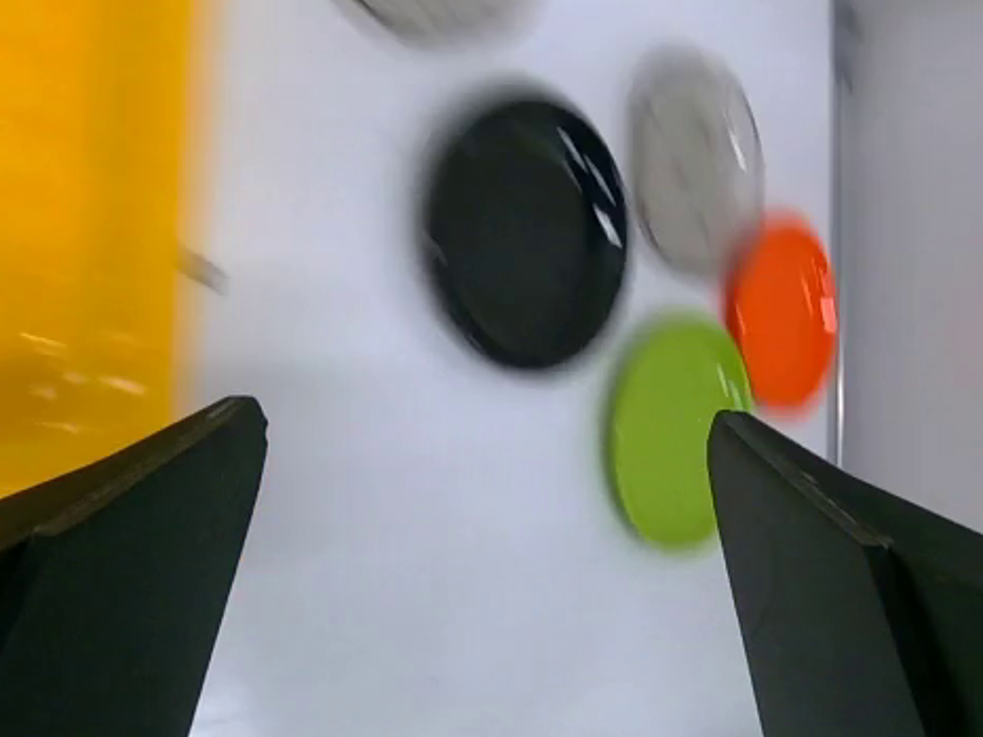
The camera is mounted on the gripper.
### Of the two upright gridlines in a rule-of-thirds overlay, which one, left or right, is closer to the lime green round plastic plate located at (x=680, y=374)?
right

### Suppose you trimmed away the right half of the picture. Would most of the lime green round plastic plate located at (x=680, y=374) remain?
no

